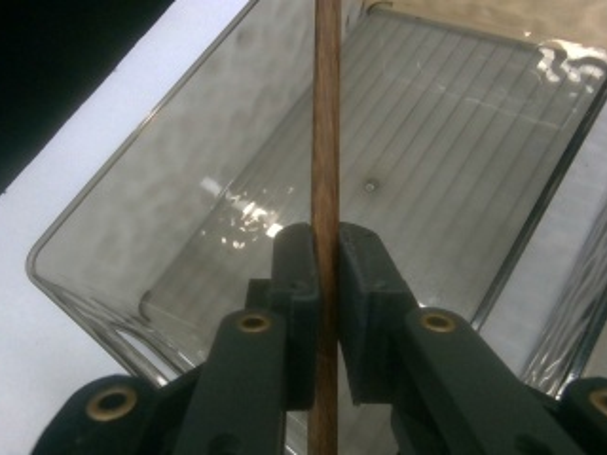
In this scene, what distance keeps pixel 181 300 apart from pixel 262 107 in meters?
0.119

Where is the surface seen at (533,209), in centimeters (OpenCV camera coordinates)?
(11.0, -0.9, 20.1)

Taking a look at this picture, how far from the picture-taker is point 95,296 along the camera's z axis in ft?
0.637

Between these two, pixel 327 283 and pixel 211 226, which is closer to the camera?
pixel 327 283

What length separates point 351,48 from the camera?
0.889ft

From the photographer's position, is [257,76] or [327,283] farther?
[257,76]

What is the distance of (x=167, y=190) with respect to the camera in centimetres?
20.9

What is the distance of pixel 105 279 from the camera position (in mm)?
198

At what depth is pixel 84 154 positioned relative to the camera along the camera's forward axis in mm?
290

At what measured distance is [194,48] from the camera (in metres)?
0.312

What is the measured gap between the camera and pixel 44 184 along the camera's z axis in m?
0.286

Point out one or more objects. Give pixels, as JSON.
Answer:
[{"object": "empty smoky clear bin", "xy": [494, 105]}, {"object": "thin brown wooden chopstick", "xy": [325, 143]}]

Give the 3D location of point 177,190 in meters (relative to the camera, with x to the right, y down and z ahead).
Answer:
(-0.066, -0.019, 0.214)

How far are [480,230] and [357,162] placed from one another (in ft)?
0.242

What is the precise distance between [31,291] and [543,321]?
0.281 m

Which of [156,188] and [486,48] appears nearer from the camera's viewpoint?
[156,188]

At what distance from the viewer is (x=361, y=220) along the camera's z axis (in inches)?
8.56

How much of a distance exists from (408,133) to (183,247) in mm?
144
